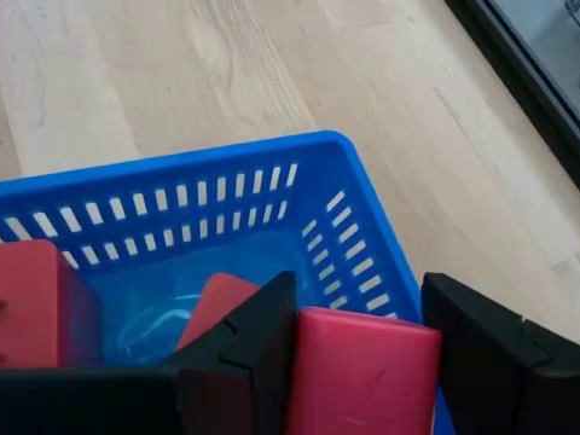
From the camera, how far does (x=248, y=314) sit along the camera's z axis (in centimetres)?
7.7

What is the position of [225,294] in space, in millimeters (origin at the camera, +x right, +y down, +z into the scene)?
(-18, 22, 115)

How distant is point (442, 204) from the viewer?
214mm

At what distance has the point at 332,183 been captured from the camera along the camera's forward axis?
14.9cm

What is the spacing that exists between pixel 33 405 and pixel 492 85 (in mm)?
307

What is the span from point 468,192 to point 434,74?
92mm

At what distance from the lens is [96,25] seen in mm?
217

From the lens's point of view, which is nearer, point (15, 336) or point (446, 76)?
point (15, 336)

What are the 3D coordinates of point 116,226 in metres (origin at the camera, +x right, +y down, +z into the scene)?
(-0.061, 0.003, 0.142)

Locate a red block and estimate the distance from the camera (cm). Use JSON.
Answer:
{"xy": [365, 364], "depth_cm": 7.9}

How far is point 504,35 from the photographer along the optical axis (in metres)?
0.268

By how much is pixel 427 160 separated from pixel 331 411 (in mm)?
180

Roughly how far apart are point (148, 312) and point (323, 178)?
87 mm

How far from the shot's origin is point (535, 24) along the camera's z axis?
1968mm

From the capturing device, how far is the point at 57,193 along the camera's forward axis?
0.119m

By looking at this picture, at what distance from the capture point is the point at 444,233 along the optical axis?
0.205m

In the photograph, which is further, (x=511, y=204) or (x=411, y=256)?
(x=511, y=204)
